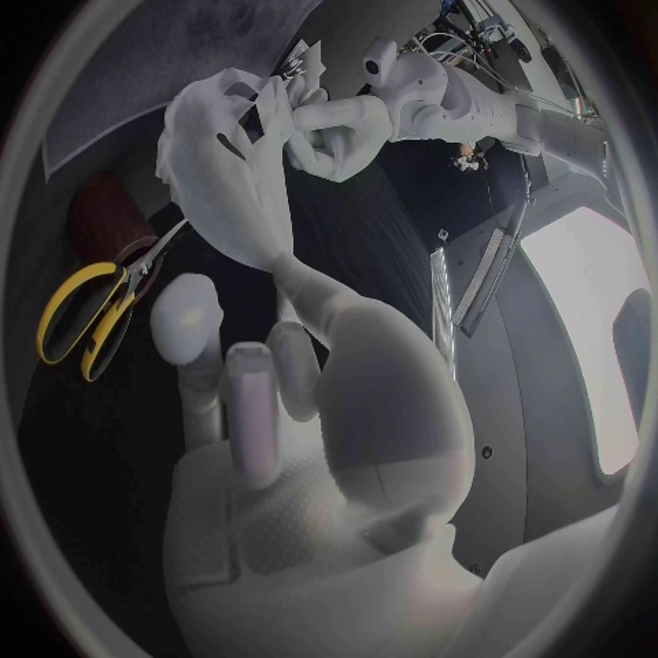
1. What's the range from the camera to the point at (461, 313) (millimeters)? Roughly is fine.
602 mm
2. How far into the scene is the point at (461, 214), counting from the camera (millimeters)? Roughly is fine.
2001 mm
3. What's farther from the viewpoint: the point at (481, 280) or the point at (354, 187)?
The point at (354, 187)
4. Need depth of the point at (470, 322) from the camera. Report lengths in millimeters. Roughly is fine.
554 mm
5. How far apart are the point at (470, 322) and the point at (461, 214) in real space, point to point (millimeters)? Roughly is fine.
2395 mm
